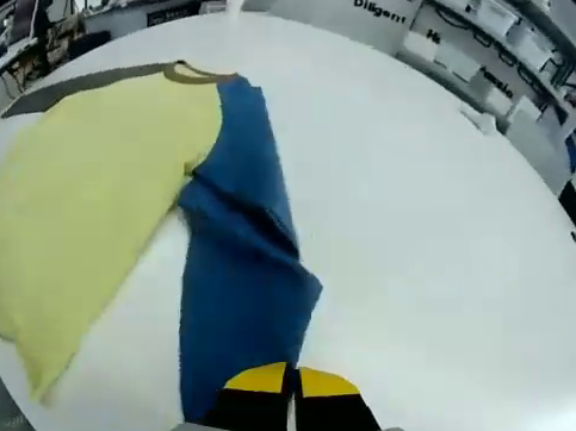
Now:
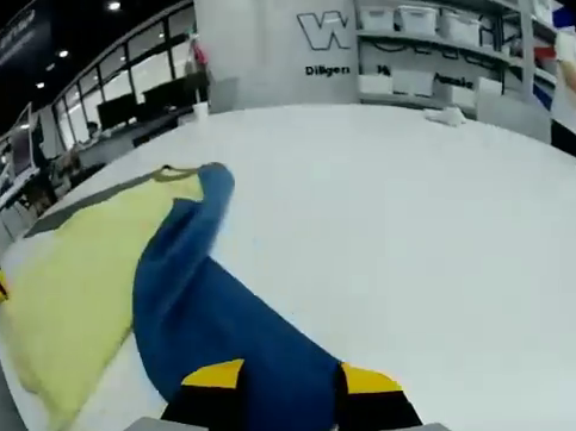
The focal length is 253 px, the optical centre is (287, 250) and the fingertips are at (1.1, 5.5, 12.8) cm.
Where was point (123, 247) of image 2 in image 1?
[121, 156]
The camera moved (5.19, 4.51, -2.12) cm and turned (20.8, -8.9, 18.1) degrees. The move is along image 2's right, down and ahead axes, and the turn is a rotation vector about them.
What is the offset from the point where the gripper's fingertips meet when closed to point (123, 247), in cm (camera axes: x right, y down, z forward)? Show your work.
In image 1: (121, 156)
Lens distortion: too large to triangulate
Depth ≈ 25.7 cm
Right of the camera ≈ -19.8 cm
Down from the camera ≈ -0.4 cm
Offset = (right, down, depth) - fingertips = (-19.8, -0.4, 25.7) - (1.1, 5.5, 12.8) = (-20.9, -5.9, 12.9) cm
Between the fingers? no
